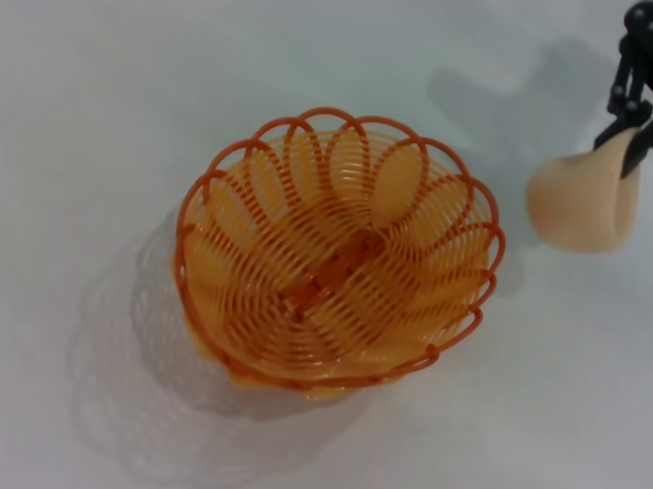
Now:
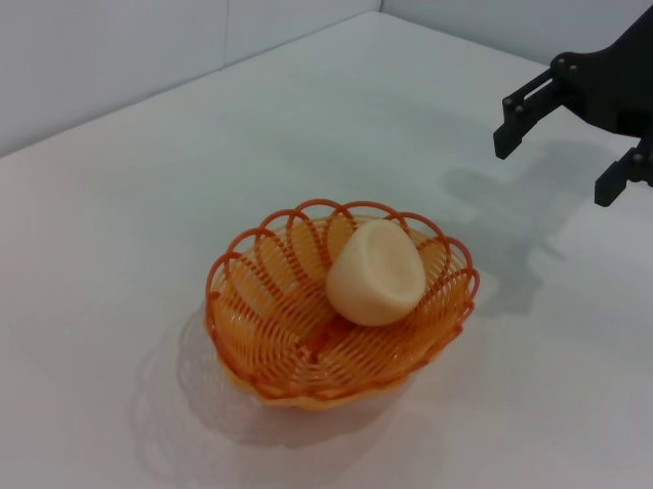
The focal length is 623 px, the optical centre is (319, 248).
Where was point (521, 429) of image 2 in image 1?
[513, 416]
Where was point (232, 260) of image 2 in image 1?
[213, 181]
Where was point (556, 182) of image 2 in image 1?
[587, 105]
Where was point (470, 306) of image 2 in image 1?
[490, 279]
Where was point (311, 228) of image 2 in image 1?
[314, 142]
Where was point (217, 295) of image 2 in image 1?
[192, 228]
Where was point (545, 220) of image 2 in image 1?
[570, 154]
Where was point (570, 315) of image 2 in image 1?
[581, 278]
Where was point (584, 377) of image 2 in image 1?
[586, 358]
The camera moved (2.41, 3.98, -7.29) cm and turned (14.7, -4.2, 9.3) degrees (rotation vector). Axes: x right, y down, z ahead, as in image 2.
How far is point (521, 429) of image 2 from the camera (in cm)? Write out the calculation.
Same point in image 1: (513, 416)
Lens distortion: small
With the camera's turn undone = (513, 416) rotated by (-14.7, 4.2, -9.3) degrees = (631, 568)
Disparity in y = 568 - 429 = 139 px
Pixels from centre = 568 - 248 = 320 px
Depth = (focal length × move down - pixels from centre × move ahead) / disparity = (623 × 3.98 - 320 × (-7.29)) / 139 = (2479.54 - (-2332.8)) / 139 = 4812.34 / 139 = 34.6 cm
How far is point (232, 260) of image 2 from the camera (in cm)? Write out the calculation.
Same point in image 1: (213, 181)
Lens distortion: small
With the camera's turn undone = (213, 181) rotated by (-14.7, 4.2, -9.3) degrees = (262, 355)
Disparity in y = 355 - 260 = 95 px
Pixels from centre = 355 - 248 = 107 px
Depth = (focal length × move down - pixels from centre × move ahead) / disparity = (623 × 3.98 - 107 × (-7.29)) / 95 = (2479.54 - (-780.03)) / 95 = 3259.57 / 95 = 34.3 cm
